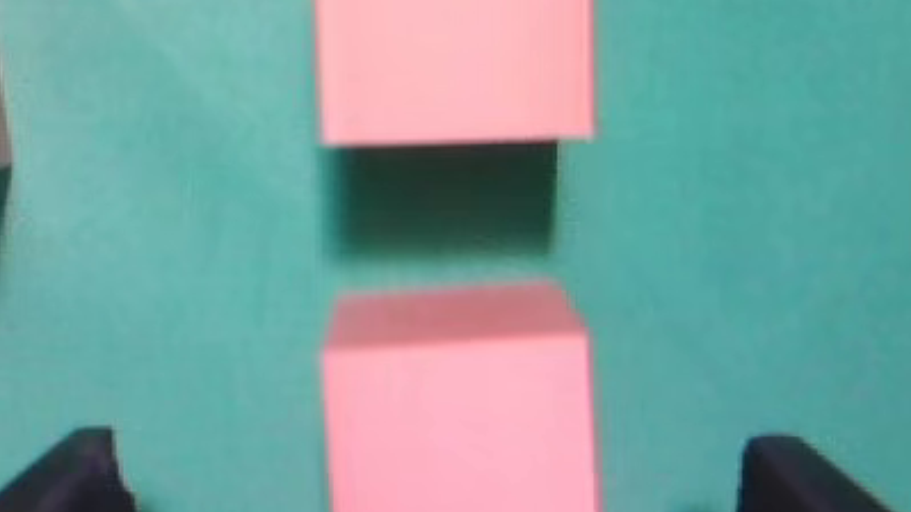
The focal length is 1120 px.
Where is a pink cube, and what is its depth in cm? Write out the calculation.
Location: (457, 389)
Endpoints: (330, 461), (594, 444)
Apparent span = sqrt((594 - 330)^2 + (461 - 444)^2) = 265 px
True span: about 2.9 cm
Depth = focal length * true span / apparent span = 1120 * 2.9 / 265 = 12.3 cm
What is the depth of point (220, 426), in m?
0.150
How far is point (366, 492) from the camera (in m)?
0.123
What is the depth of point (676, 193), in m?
0.148
